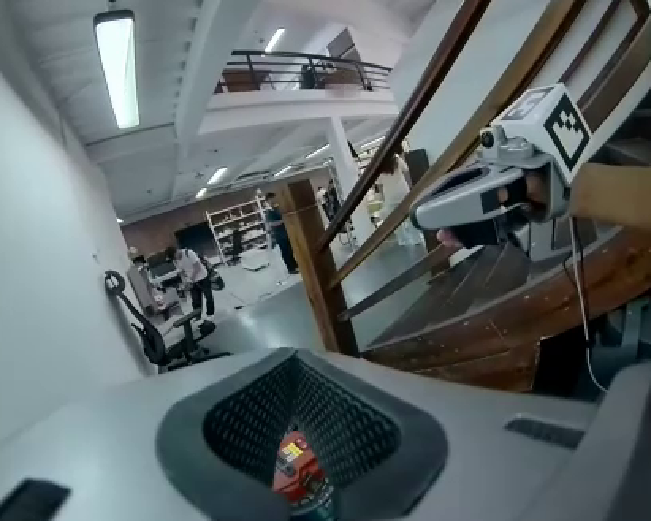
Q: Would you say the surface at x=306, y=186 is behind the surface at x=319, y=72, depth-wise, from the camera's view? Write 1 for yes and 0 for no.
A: 0
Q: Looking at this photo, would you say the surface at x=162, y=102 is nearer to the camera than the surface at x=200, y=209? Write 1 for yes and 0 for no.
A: 1
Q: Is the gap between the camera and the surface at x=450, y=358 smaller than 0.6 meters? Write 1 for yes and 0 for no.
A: 0
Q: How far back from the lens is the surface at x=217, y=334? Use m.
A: 2.6
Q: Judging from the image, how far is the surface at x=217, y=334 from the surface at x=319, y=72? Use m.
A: 4.8
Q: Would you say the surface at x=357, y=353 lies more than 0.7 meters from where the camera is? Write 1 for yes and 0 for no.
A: 1
